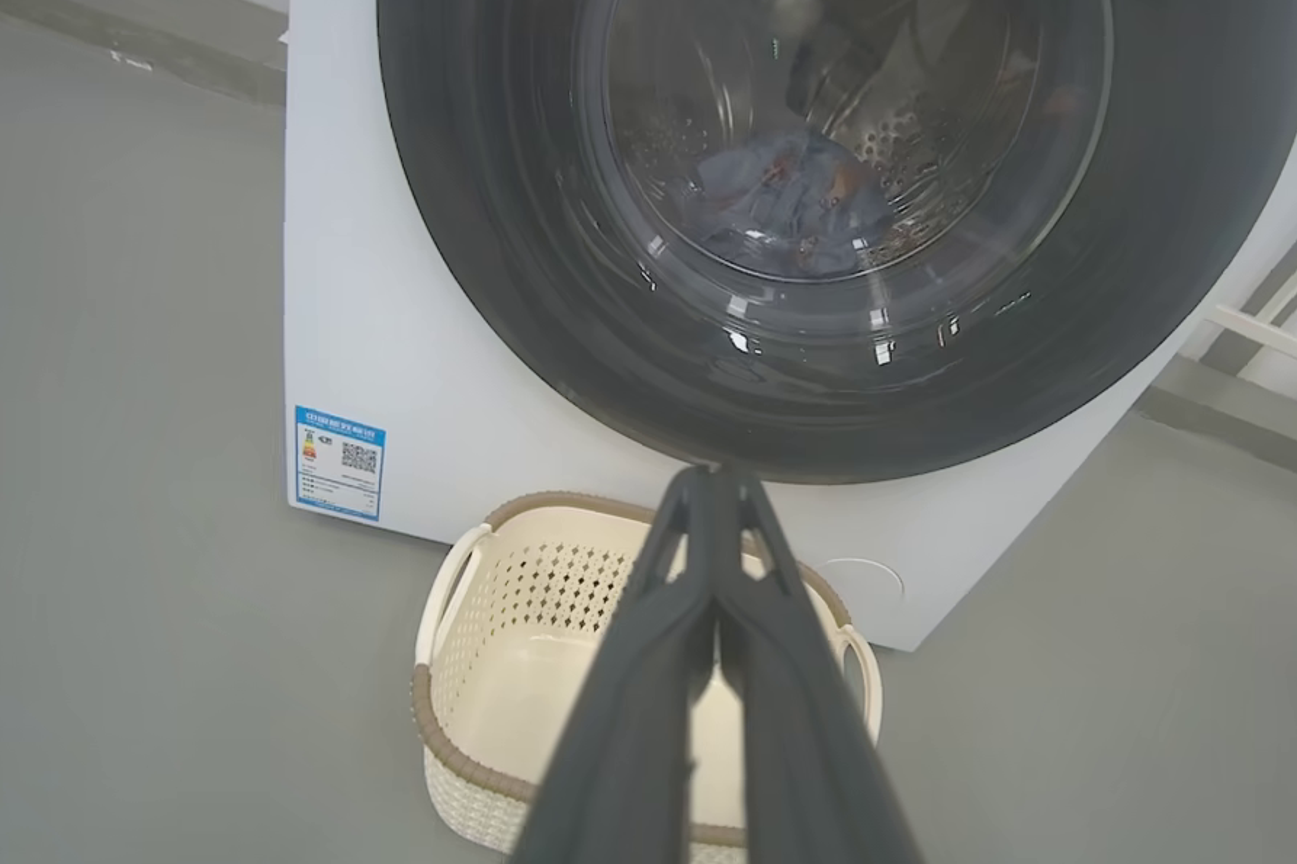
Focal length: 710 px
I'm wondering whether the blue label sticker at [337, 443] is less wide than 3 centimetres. no
